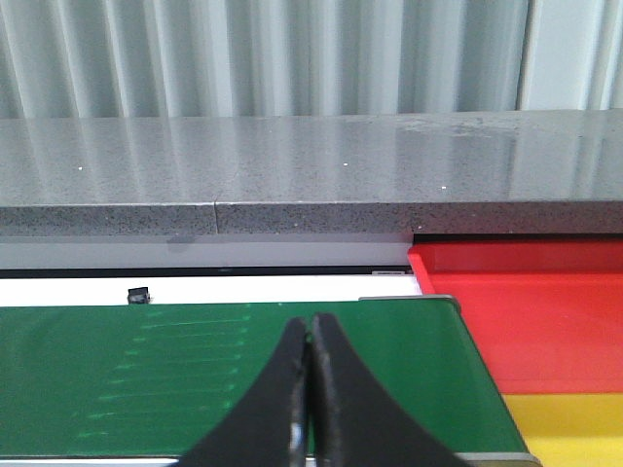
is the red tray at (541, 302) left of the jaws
no
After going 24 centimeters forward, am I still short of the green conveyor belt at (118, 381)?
no
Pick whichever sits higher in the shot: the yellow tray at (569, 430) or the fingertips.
the fingertips
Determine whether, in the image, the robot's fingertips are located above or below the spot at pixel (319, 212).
below
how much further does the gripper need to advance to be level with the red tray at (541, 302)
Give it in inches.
13.2 inches
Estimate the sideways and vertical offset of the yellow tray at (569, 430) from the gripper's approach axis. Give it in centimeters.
17.3 centimeters right, 17.7 centimeters down
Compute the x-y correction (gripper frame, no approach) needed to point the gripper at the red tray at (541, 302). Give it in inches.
9.1 inches right, 7.0 inches down
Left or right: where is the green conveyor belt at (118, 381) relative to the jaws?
left
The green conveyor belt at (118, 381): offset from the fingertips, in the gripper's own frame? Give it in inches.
4.8 inches left, 5.0 inches down, 5.8 inches forward
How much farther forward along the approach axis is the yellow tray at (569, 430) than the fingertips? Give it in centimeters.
16.1 centimeters
